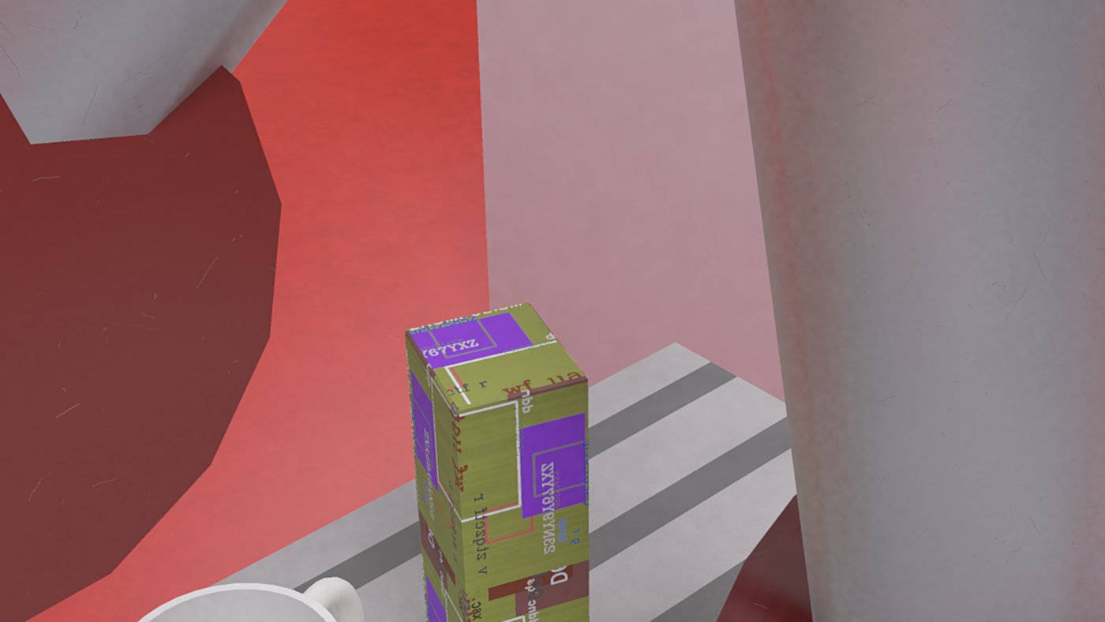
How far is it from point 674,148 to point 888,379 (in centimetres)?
158.3

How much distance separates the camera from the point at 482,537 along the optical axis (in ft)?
1.59

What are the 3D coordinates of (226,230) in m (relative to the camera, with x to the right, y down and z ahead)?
(-0.048, -0.012, 0.240)

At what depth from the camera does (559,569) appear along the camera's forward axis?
1.657ft

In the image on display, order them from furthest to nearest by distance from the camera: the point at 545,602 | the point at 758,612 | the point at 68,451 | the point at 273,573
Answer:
the point at 273,573 > the point at 545,602 > the point at 758,612 > the point at 68,451

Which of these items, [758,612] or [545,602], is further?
[545,602]

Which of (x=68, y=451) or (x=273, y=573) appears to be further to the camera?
(x=273, y=573)

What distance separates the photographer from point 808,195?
0.28 metres

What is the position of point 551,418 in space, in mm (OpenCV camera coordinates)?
(0, 31, 474)

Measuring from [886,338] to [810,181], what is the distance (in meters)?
0.03

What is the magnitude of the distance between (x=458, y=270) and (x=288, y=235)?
1.003ft

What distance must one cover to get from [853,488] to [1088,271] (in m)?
0.07

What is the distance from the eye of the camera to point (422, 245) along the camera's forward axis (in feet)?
8.54

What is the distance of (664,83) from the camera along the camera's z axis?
72.47 inches

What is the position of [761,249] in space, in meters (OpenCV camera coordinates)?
(0.233, -0.068, 1.819)

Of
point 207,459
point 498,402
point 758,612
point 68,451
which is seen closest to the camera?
point 68,451

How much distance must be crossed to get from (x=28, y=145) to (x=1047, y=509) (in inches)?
8.10

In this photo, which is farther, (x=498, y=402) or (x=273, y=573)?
(x=273, y=573)

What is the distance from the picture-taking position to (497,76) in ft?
6.81

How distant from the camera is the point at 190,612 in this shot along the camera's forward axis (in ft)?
1.78

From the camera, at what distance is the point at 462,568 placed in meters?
0.49

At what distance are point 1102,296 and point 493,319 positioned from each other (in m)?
0.24

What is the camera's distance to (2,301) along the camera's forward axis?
0.709 ft
